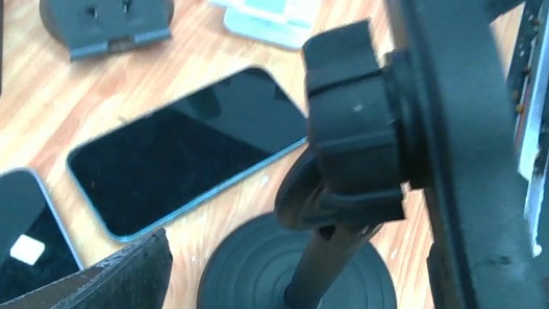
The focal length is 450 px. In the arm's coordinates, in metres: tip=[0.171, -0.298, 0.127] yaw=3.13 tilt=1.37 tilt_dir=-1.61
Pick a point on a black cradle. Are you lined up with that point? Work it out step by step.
Black cradle: pixel (453, 134)
Spot straight below the gripper: (299, 242)
Gap right in the picture ≈ 0.012 m
Gap up in the picture ≈ -0.018 m (as if seen from straight overhead; perspective puts the point's pixel above the landing spot)
Picture right, in the arm's axes = (cos(yaw), sin(yaw)) = (cos(3.13), sin(3.13)) = (-1.000, 0.012)
Picture up, in the arm's axes = (-sin(yaw), cos(yaw)) = (-0.012, -1.000)
Move = gap right * picture right + gap up * picture up = 0.012 * (-1.000, 0.012) + (-0.018) * (-0.012, -1.000) = (-0.012, 0.018) m
New position = tip + move = (0.171, -0.298) + (-0.012, 0.018) = (0.159, -0.280) m
Length of the move = sqrt((-0.012)^2 + 0.018^2) = 0.022 m
Lined up (within 0.02 m)? 0.022 >= 0.02, so no
